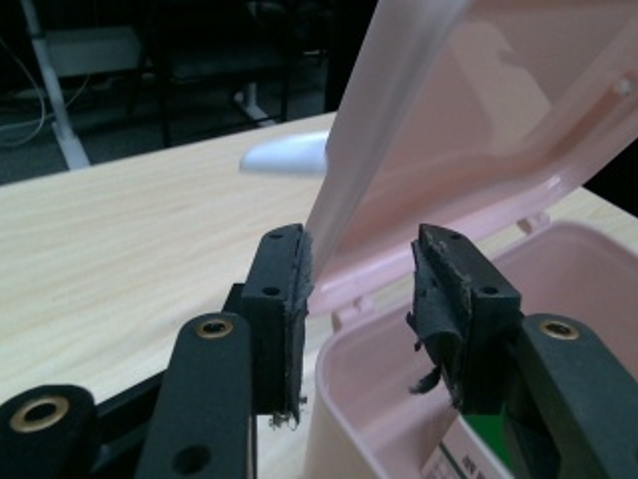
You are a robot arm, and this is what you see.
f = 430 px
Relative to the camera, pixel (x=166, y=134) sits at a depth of 132 cm.
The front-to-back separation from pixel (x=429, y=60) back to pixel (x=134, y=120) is 166 cm.
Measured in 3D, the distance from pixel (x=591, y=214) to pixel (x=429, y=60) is 51 cm.
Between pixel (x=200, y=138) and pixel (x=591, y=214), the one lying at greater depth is pixel (x=200, y=138).
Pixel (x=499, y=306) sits 7 cm from the camera.
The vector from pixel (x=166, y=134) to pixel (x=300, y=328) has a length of 136 cm.
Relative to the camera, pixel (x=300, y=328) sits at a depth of 8 cm.
